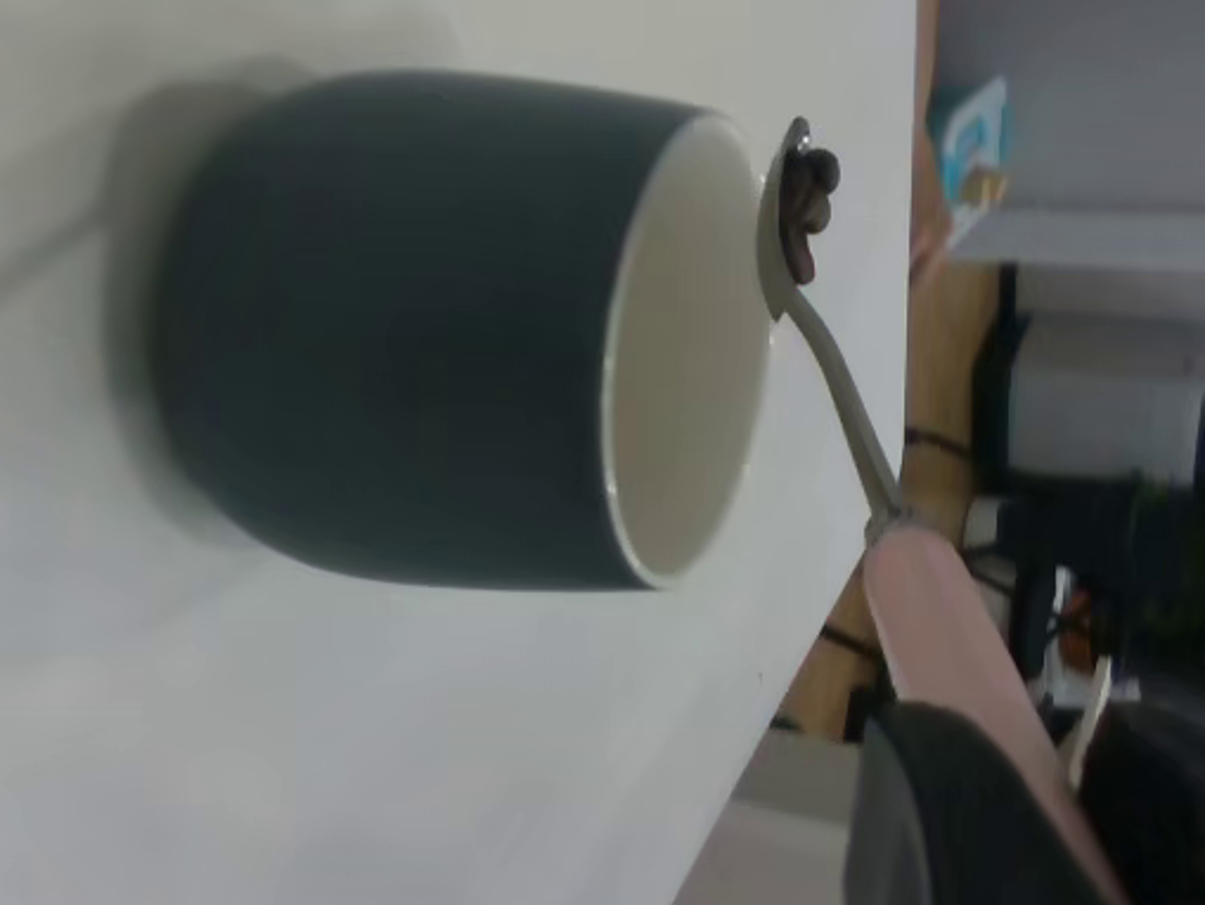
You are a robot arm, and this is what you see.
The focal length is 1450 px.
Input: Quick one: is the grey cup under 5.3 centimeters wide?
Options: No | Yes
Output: No
